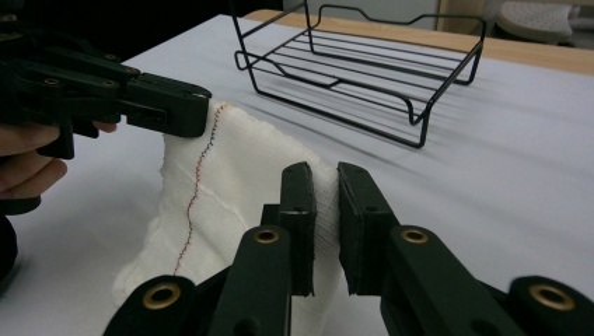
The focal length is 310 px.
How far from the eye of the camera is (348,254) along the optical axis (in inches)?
3.33

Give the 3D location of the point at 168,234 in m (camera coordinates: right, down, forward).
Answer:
(-0.079, 0.041, 0.187)

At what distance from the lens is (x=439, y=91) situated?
0.740 feet

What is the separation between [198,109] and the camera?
0.161m

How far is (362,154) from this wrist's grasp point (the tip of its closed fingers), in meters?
0.148

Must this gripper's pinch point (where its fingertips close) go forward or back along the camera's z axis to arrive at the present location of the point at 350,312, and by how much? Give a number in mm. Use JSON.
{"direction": "forward", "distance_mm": 53}

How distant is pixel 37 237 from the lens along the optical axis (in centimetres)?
24.5

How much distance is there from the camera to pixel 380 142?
25.9 centimetres

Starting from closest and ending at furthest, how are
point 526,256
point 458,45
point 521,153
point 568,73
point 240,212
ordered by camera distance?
1. point 240,212
2. point 526,256
3. point 521,153
4. point 568,73
5. point 458,45

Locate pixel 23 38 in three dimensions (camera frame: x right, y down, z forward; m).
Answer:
(-0.141, -0.067, 0.156)

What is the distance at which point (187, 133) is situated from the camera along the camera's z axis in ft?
0.541

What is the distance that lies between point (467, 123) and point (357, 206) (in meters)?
0.227

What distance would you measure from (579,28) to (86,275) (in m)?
2.104

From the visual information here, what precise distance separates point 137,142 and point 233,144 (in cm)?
22.0

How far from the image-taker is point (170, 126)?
0.163m

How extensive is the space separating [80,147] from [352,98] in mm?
300

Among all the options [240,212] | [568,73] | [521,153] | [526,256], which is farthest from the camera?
[568,73]

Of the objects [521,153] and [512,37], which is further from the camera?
[512,37]

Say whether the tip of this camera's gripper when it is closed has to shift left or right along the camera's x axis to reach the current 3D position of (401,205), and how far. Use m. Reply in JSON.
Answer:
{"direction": "right", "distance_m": 0.064}

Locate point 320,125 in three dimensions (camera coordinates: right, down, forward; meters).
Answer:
(0.022, -0.040, 0.290)

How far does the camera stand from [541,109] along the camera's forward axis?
0.835 ft

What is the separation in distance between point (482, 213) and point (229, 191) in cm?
16.0

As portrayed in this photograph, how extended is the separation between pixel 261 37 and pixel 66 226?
36.4 centimetres

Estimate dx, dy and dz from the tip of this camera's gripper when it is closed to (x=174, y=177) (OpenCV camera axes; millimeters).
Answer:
(-81, -1, 67)

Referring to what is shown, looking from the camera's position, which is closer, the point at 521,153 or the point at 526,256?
the point at 526,256

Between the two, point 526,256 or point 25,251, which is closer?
point 526,256

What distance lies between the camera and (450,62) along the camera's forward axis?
331mm
